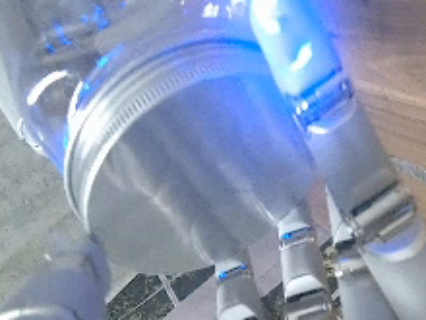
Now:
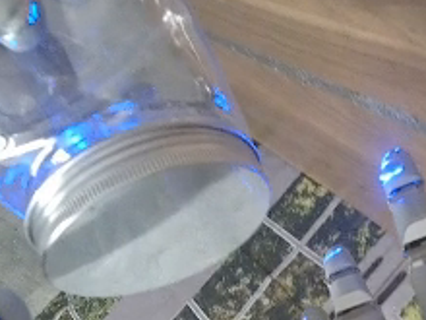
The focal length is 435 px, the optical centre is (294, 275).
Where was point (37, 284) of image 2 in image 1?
hidden
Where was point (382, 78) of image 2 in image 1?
[418, 140]
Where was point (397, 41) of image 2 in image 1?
out of view
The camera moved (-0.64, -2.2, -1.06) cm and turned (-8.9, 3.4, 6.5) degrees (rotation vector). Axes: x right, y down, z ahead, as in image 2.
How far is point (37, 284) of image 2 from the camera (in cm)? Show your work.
Same point in image 1: hidden, so can't triangulate
Estimated depth ≈ 100.4 cm
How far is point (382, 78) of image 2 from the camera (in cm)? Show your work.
Same point in image 1: (418, 140)
Lens distortion: small, but non-square pixels can throw off triangulation
Estimated depth ≈ 38.8 cm
